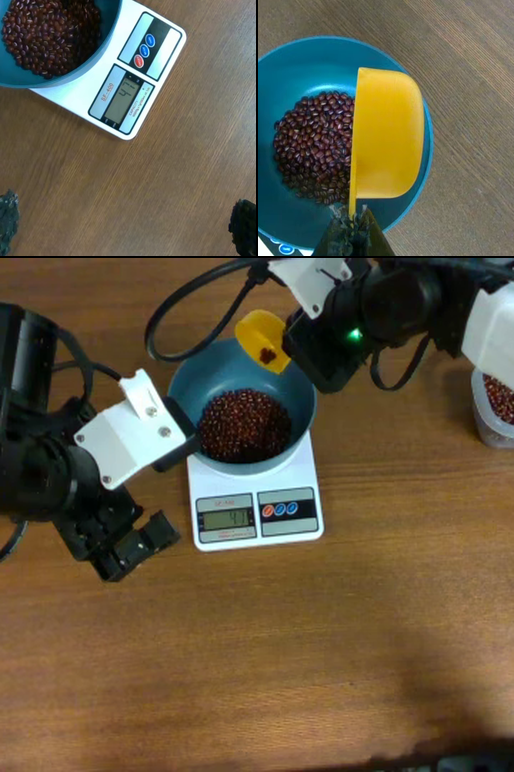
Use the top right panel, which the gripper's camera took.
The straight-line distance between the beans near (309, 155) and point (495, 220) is 22.1 centimeters.
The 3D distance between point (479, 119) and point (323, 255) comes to 30.0 centimeters.
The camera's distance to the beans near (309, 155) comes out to 25.1 centimeters.
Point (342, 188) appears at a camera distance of 25.0 centimeters.
